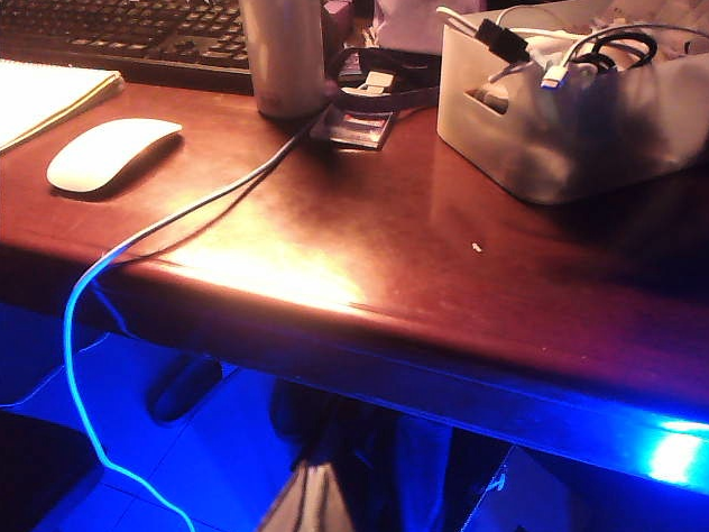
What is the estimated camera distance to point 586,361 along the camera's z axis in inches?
9.41

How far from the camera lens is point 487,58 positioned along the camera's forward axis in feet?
1.104

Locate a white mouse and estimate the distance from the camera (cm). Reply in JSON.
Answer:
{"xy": [108, 154], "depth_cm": 39.7}

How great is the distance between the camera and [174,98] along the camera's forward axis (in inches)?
20.07

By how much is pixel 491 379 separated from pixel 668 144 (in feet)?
0.725

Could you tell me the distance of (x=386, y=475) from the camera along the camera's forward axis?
0.704m

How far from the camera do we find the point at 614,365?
23.7 centimetres

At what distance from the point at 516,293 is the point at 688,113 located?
0.184 meters

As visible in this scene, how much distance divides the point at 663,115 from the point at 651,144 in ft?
0.065

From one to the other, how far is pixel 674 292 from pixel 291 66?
0.335 meters

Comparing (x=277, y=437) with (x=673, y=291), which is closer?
(x=673, y=291)

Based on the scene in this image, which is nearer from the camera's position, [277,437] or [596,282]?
[596,282]

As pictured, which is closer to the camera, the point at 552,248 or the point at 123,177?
the point at 552,248

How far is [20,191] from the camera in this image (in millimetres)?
379

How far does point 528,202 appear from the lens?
34.5 centimetres

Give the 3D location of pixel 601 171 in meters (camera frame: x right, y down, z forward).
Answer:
(0.162, -0.062, 0.332)

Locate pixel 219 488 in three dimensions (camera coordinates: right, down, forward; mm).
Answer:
(-246, 406, 937)

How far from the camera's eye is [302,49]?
0.433 meters
